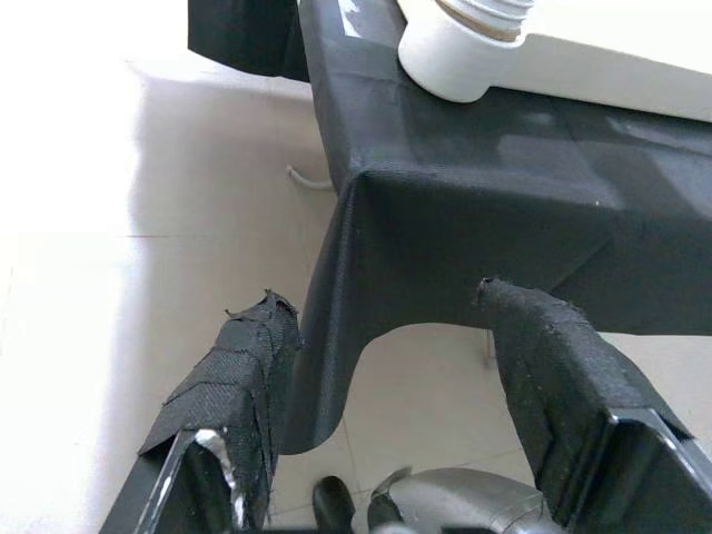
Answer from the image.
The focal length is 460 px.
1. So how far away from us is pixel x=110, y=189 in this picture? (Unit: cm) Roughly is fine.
Approximately 86 cm.
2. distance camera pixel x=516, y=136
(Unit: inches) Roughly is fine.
Approximately 10 in.
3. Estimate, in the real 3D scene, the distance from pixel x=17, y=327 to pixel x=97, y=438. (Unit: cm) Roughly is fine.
Approximately 22 cm.
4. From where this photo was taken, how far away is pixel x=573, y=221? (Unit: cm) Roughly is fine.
Approximately 25 cm.
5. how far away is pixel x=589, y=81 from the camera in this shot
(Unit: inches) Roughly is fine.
Approximately 11 in.
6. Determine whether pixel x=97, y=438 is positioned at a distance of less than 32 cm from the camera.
No.
